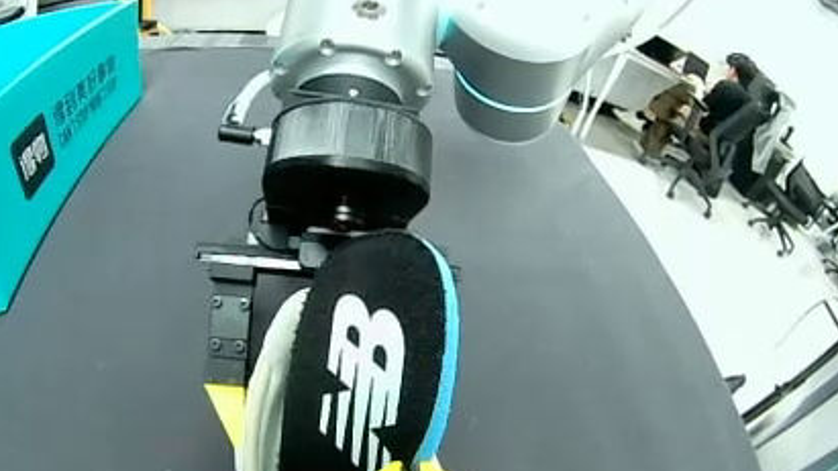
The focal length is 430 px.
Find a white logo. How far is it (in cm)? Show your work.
Pixel: (368, 349)
Endpoints: (352, 459), (372, 314)
Apparent size = √((372 − 352)² + (459 − 314)²) = 146 px
Physical size ≈ 4.4 cm
Depth = focal length × physical size ÷ apparent size = 430 × 4.4 ÷ 146 = 13.0 cm
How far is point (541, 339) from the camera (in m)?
0.338
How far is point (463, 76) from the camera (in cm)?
29.2
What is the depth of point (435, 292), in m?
0.121
